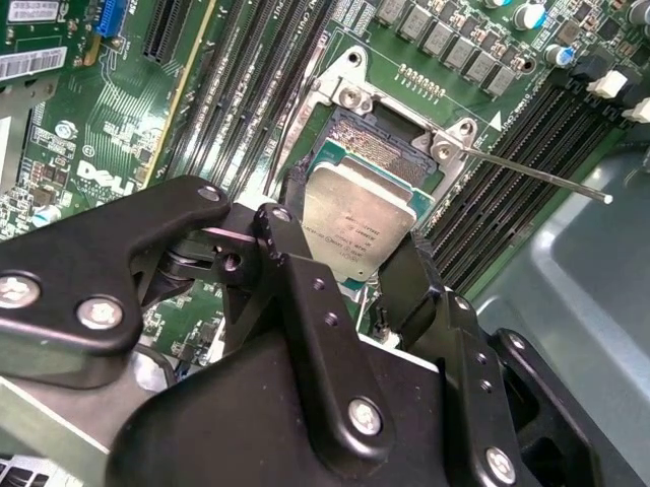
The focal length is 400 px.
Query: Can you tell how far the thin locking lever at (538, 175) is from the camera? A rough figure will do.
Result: 130 millimetres
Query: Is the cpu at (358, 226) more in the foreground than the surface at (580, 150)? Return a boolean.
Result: true
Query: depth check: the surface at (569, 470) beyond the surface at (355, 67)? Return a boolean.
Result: false
